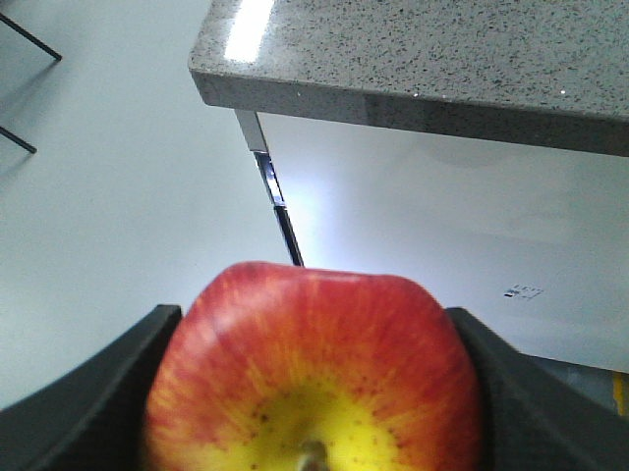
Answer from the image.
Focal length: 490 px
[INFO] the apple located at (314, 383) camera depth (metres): 0.086
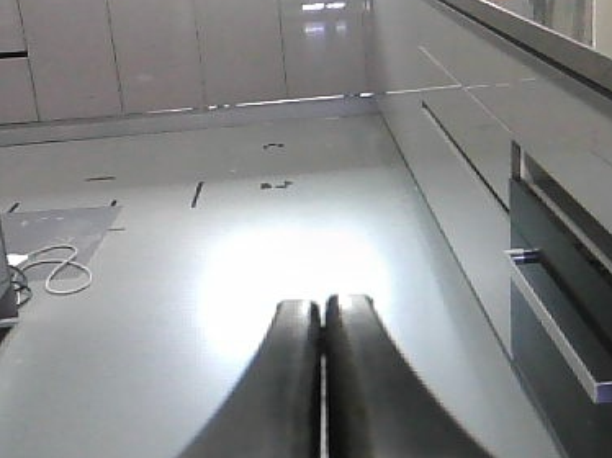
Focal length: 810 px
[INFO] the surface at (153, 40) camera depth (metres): 3.756
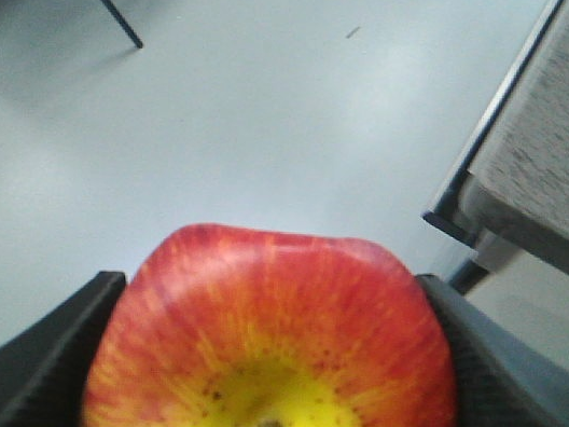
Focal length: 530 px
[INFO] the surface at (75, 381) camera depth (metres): 0.087
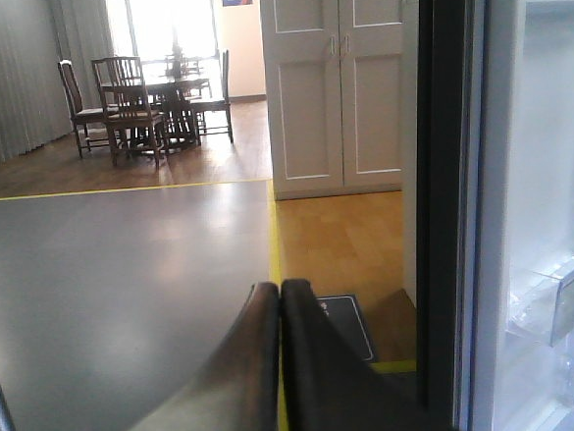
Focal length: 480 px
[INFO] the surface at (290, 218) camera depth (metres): 2.701
